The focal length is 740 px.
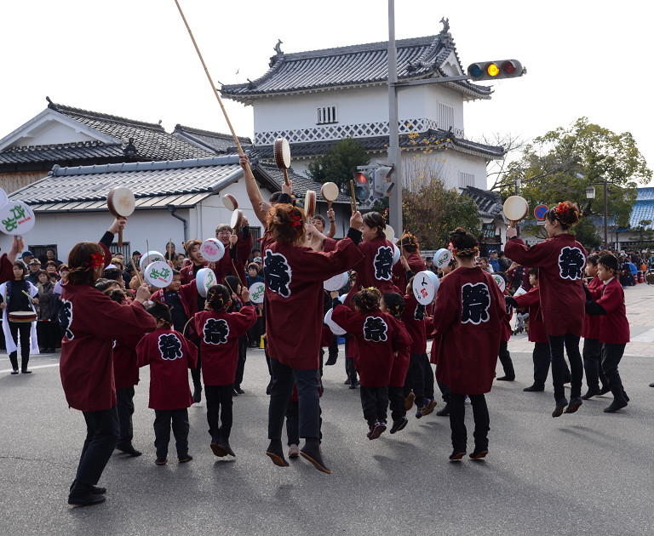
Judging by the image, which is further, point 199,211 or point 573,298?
point 199,211

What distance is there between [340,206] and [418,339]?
20.0 meters

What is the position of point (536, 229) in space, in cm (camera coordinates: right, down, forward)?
(1127, -208, 3997)

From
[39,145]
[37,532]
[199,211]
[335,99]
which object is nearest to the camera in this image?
[37,532]

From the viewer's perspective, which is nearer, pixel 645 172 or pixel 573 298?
pixel 573 298

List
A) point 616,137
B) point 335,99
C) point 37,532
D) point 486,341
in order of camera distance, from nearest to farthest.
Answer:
point 37,532
point 486,341
point 335,99
point 616,137

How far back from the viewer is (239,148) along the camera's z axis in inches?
261

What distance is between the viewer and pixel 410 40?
36.0 metres

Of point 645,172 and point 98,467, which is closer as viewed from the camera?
point 98,467

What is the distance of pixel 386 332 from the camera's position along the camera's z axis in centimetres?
655

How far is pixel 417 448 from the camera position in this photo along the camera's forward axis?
6.42m

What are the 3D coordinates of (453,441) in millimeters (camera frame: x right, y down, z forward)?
(1006, 1386, 5926)

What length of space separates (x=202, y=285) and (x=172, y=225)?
43.4ft

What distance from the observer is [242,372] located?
9133 mm

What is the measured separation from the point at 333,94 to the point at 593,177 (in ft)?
60.6

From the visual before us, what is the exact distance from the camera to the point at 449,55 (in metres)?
33.4

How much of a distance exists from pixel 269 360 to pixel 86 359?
1.50 metres

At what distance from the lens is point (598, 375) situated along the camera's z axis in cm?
819

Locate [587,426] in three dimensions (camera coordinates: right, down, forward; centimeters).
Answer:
(246, 150, 705)

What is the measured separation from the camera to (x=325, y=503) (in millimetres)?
4980

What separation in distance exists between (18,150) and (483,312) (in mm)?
24843

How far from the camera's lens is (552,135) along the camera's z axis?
43688mm

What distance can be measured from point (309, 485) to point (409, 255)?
3707mm
